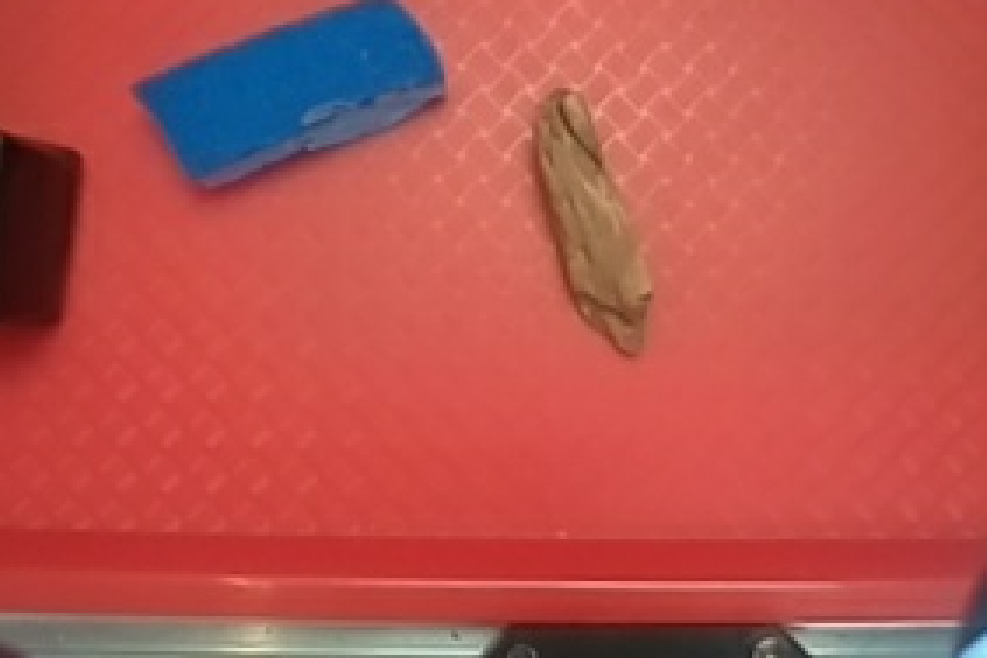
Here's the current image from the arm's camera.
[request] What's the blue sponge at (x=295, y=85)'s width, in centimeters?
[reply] 3.2 cm.
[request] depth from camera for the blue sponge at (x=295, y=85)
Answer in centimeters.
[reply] 28.2 cm.
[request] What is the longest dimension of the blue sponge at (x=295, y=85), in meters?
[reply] 0.070 m.
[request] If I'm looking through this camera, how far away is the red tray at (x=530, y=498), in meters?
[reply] 0.298 m.
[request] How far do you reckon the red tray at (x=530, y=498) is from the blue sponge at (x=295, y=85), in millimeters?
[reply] 119 mm.
